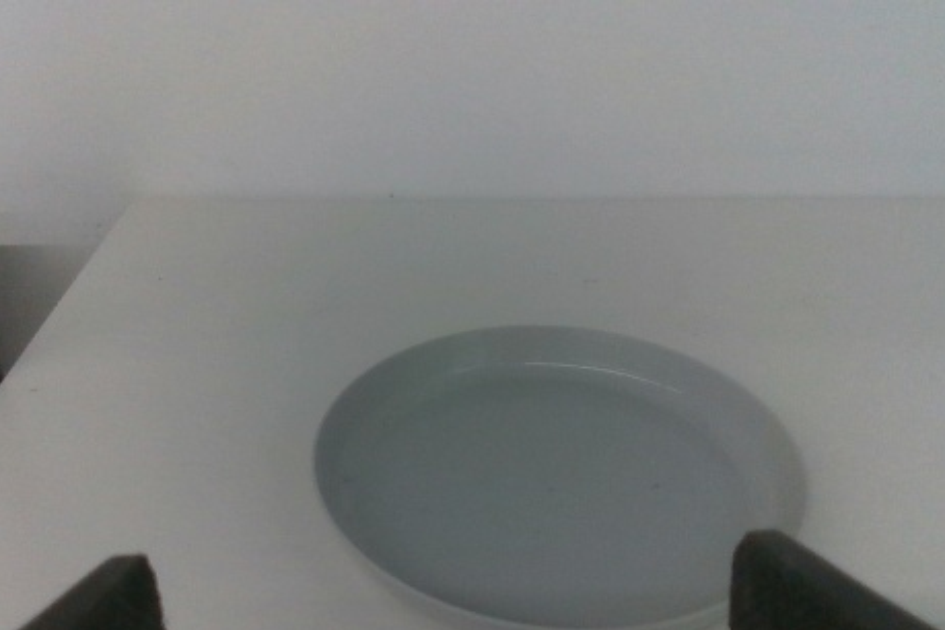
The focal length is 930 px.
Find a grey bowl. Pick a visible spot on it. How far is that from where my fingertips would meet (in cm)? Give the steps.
Where the fingertips would meet: at (456, 613), depth: about 11.9 cm
Grey bowl: at (561, 484), depth: about 37.5 cm
Forward = object depth - fingertip depth = 37.5 - 11.9 = 25.6 cm
Right of the fingertips: about 5.1 cm
Down from the fingertips: about 1.5 cm
Total distance = sqrt(forward^2 + right^2 + down^2) = sqrt(25.6^2 + 5.1^2 + 1.5^2) = 26.1 cm
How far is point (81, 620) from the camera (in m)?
0.096
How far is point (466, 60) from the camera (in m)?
0.587
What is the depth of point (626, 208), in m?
0.623
